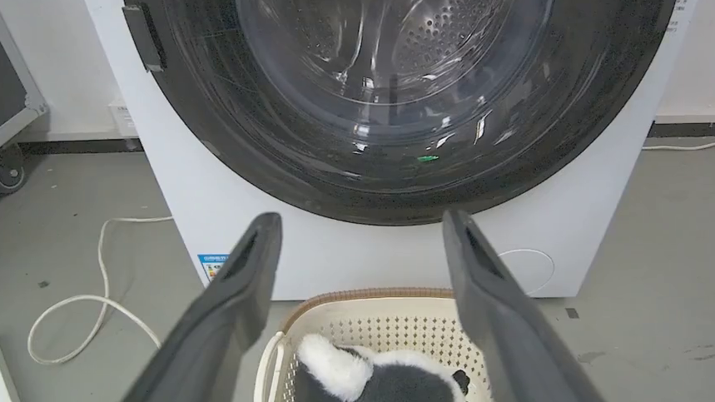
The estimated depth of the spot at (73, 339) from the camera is 26.9 inches.
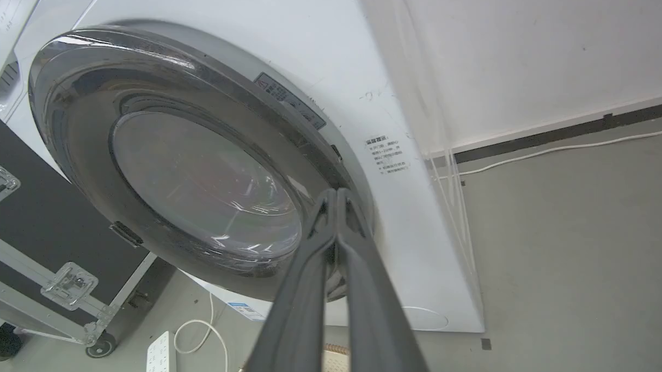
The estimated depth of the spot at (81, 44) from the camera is 8.1 inches.
